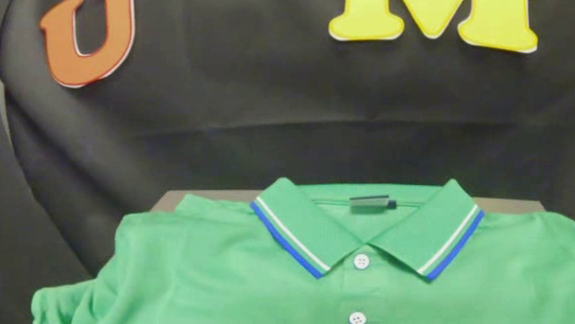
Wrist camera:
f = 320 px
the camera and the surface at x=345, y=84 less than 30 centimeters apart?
nope
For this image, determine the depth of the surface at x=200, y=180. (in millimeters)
657 millimeters
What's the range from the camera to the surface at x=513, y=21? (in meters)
0.385 meters
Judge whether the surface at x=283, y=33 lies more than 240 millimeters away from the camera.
yep
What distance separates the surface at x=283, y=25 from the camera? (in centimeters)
47.8 centimeters
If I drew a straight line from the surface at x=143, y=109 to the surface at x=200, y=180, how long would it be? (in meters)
0.216 meters
